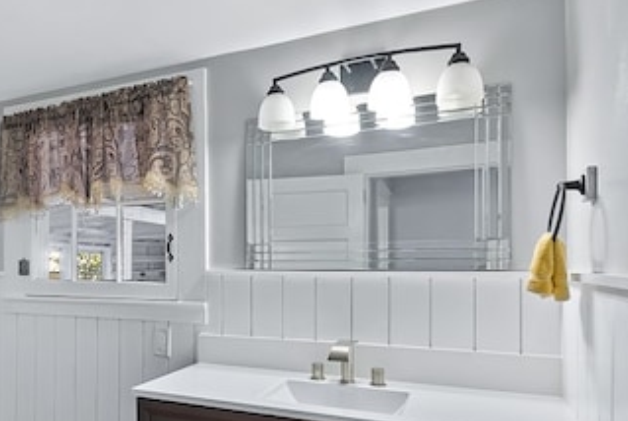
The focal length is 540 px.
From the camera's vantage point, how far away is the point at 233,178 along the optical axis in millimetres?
2207

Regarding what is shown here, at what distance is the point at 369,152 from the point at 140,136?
944 mm

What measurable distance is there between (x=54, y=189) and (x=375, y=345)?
1583 millimetres

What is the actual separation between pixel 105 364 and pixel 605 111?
6.44ft

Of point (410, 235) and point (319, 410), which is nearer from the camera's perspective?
point (319, 410)

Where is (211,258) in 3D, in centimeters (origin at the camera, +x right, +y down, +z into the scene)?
(-43, 20, 221)

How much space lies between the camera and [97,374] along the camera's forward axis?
7.32 feet

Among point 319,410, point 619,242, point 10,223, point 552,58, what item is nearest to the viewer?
point 619,242

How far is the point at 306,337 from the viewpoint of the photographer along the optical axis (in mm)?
2028

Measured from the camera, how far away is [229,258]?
219 cm

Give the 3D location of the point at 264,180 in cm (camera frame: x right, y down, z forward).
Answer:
(-20, -11, 215)

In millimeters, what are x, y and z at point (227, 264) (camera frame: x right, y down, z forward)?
(-359, 223, 2190)

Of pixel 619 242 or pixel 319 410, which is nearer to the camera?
pixel 619 242

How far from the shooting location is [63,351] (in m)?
2.31

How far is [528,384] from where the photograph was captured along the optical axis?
183 cm

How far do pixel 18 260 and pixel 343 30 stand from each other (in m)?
1.81

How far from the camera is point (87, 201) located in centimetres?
232

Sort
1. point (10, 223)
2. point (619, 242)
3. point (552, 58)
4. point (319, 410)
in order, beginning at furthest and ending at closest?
point (10, 223) → point (552, 58) → point (319, 410) → point (619, 242)

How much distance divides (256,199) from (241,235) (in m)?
0.16

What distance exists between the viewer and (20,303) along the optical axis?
2.41 m

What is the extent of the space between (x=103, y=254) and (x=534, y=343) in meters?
1.76

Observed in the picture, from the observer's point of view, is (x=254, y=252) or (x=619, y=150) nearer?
(x=619, y=150)

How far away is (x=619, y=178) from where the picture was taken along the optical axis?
112cm
